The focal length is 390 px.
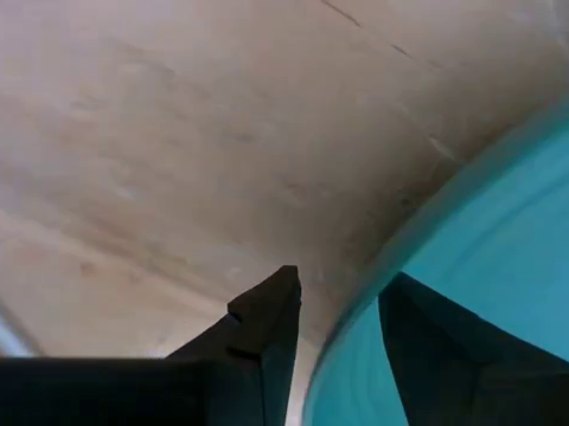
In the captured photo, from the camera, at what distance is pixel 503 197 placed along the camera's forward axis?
0.11m

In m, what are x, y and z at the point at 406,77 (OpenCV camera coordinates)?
(0.030, -0.033, 0.093)

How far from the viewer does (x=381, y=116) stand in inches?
3.88

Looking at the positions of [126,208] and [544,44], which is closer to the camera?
[544,44]

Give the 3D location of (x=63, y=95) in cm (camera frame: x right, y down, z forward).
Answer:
(-5.4, -2.9, 9.4)

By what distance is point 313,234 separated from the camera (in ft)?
0.39

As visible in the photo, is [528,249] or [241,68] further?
[528,249]

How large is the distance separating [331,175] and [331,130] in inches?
0.53

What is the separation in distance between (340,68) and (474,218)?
0.06 metres

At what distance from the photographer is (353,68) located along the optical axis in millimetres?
92

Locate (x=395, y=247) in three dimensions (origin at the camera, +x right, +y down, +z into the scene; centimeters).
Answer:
(3.3, 1.1, 11.5)

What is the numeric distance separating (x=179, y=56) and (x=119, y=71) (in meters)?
0.01

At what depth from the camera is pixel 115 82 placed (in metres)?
0.09

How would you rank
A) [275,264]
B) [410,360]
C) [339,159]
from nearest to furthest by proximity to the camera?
[410,360], [339,159], [275,264]

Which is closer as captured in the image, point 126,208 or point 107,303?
point 126,208

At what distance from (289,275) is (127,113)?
0.190ft

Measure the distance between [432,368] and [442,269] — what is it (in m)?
0.05

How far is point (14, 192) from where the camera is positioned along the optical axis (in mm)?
109

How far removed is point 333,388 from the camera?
0.452 feet

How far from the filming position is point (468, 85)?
0.10 metres

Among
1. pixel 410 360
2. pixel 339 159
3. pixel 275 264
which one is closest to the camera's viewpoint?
pixel 410 360

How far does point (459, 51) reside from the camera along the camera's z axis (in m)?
0.09
